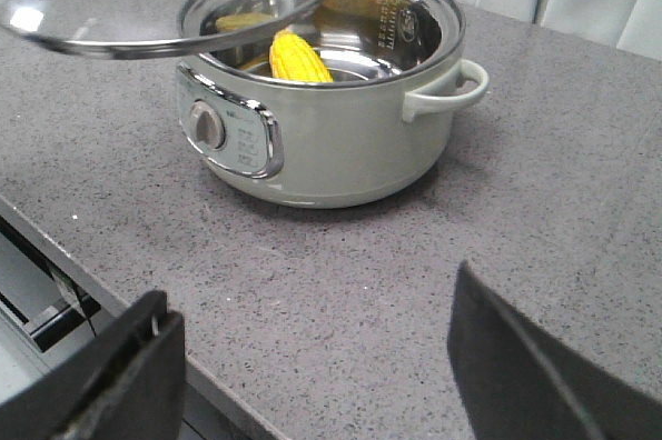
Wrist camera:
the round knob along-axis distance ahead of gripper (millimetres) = 308
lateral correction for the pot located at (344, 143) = right
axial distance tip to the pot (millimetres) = 288
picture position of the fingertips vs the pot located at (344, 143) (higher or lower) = lower
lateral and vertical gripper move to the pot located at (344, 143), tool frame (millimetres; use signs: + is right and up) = (26, -48)
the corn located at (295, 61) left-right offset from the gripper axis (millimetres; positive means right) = -12
